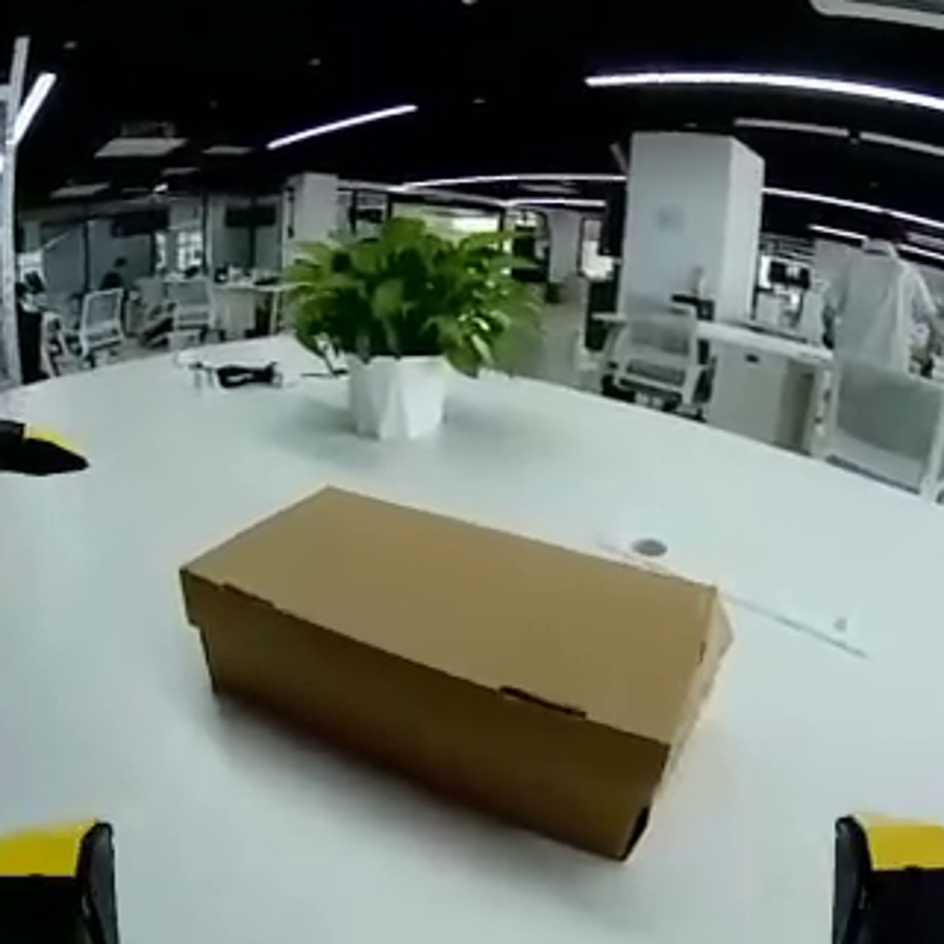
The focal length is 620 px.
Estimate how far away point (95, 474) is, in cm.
75.5
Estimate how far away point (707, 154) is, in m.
4.539
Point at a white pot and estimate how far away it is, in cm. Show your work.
Pixel: (395, 392)
Edges: (351, 398), (442, 398)
Span in pixels = 442 - 351 = 91 px
True span ~ 13.4 cm
Distance from the camera = focal length * true span / span in pixels = 620 * 13.4 / 91 = 91.3 cm
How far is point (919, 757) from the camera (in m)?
0.348
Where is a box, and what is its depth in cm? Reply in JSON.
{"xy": [524, 677], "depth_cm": 28.7}
